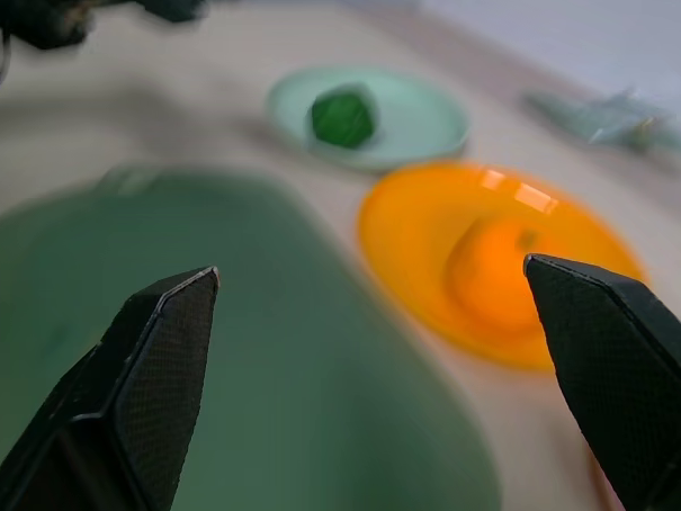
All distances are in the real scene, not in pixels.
Straight-line distance, point (x=438, y=106) to point (x=21, y=444)?
Best guess: 0.48 m.
Which is the more faraway one, point (x=627, y=311) or point (x=412, y=270)?
I'd go with point (x=412, y=270).
I'm wondering how far point (x=412, y=270) is from point (x=593, y=349).
approx 0.22 m
Which one is deeper in the image, point (x=593, y=349) or point (x=392, y=135)?
I think point (x=392, y=135).
